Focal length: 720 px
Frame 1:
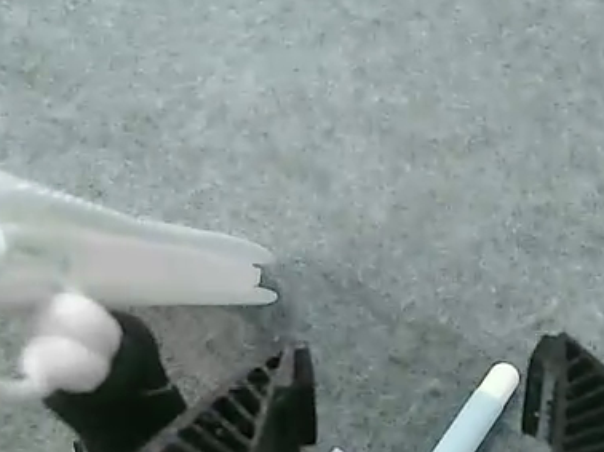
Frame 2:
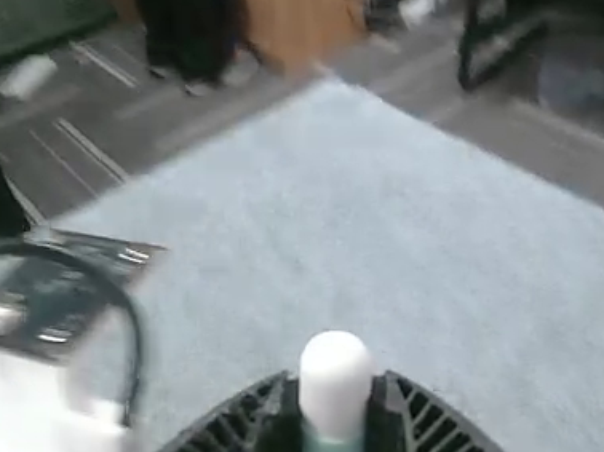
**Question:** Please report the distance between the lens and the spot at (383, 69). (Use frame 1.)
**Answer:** Close to 325 millimetres.

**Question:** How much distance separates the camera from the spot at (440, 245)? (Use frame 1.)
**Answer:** It's about 283 millimetres away.

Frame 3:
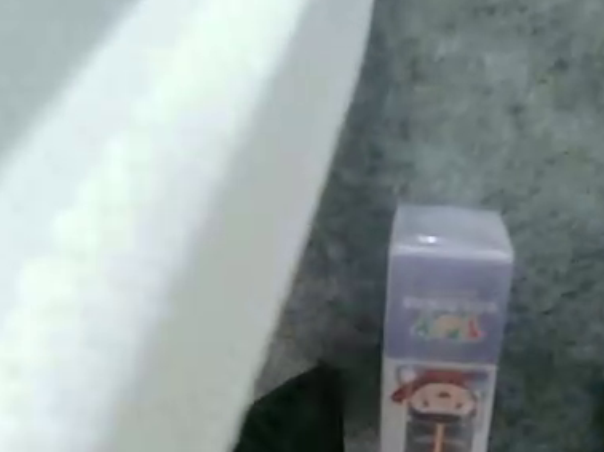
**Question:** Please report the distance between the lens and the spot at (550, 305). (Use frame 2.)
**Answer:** Around 474 millimetres.

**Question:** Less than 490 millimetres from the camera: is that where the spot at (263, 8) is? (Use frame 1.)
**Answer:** Yes

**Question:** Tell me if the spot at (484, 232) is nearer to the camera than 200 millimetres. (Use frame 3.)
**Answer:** Yes

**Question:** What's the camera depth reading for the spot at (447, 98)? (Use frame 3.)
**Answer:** The depth is 94 millimetres.

